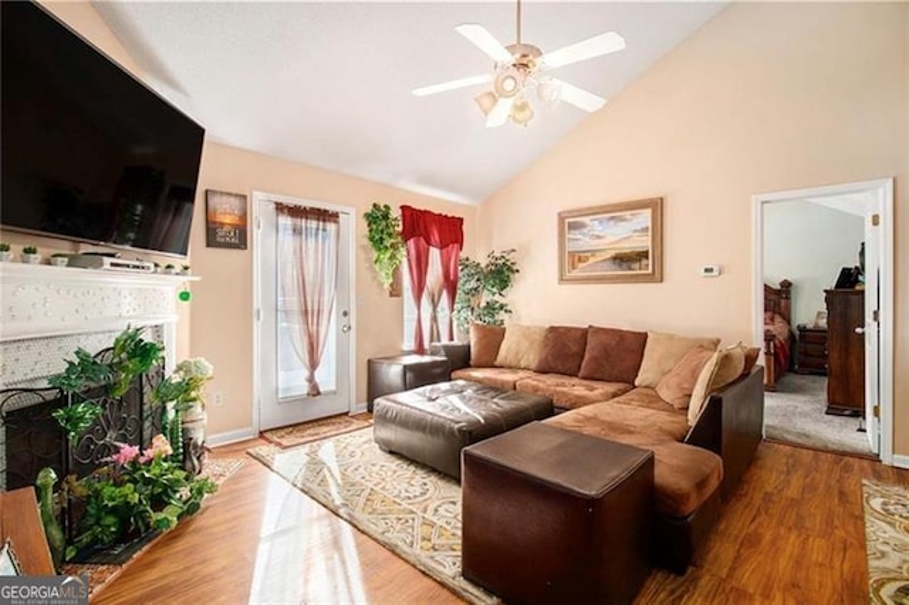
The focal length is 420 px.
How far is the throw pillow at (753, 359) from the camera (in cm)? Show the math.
Opposite edges: (751, 346), (747, 374)
True span ~ 19.0 cm
Span in the image = sqrt((751 - 747)**2 + (374 - 346)**2) = 28 px
Depth = focal length * true span / span in the image = 420 * 19.0 / 28 = 285.0 cm
